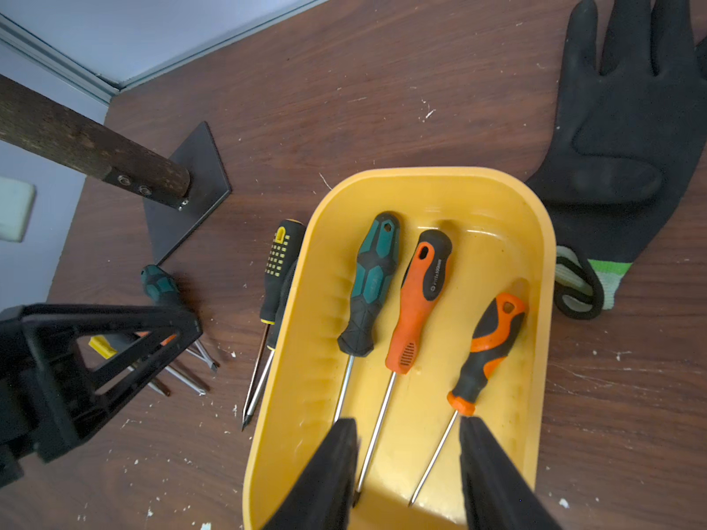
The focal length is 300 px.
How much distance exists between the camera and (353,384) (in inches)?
9.76

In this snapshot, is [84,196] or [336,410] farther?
[84,196]

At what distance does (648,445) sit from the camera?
147mm

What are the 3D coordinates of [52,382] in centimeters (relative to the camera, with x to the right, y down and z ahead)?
(-14.8, 5.5, 17.2)

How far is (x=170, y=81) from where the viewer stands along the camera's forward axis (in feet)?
1.902

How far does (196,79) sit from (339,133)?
34.5 centimetres

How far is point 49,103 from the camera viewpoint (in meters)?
0.329

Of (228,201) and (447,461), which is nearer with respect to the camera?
(447,461)

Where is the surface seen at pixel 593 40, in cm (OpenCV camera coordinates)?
(18.0, -15.8, 19.9)

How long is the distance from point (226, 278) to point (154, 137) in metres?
0.340

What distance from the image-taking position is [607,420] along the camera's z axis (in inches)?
6.27

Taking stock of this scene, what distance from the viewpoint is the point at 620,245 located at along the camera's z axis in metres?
0.166

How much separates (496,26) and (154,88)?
0.607 metres

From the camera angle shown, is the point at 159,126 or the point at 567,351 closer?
the point at 567,351

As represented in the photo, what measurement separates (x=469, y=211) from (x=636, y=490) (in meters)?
0.183

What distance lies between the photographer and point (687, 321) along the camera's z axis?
150 millimetres

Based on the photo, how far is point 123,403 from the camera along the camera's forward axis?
7.73 inches

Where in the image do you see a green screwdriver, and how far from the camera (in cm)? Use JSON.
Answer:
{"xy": [372, 285], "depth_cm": 23.1}
